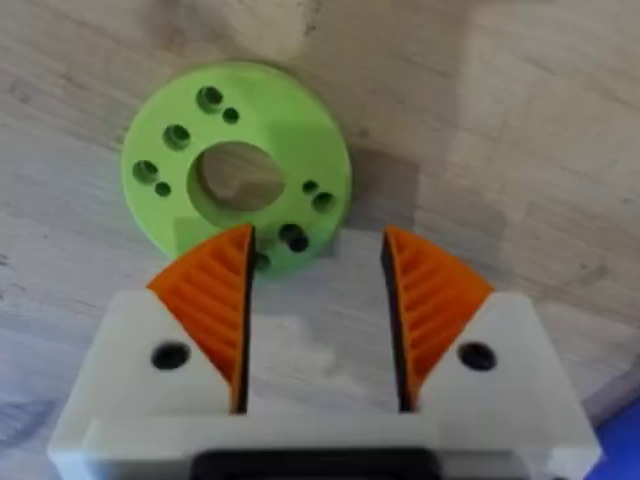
* **lime-green disc position in the image:** column 235, row 168
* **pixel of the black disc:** Not in the image
